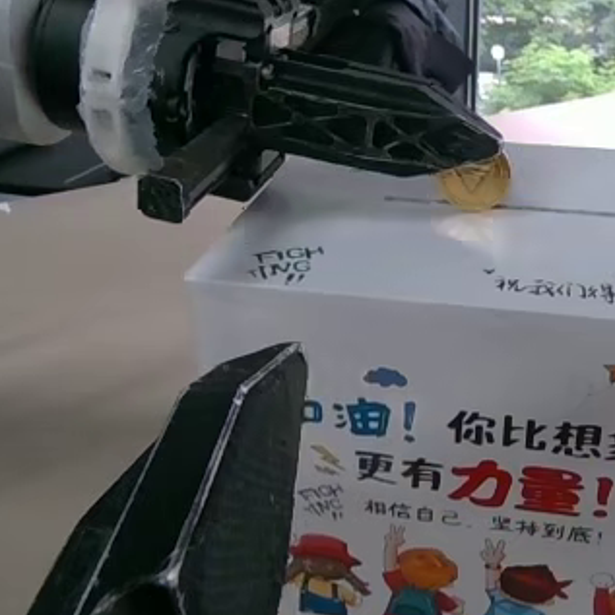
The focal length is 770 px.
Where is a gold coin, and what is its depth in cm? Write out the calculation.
Pixel: (476, 183)
Edges: (445, 197), (511, 175)
Size in pixels = √((511 - 445)² + (197 - 175)²) = 70 px
True size ≈ 2.1 cm
Depth = focal length · true size / size in pixels = 770 · 2.1 / 70 = 23.1 cm
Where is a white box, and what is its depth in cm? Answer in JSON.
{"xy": [528, 421], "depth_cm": 20.6}
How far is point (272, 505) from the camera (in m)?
0.083
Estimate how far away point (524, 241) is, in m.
0.218
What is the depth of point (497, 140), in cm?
21.9
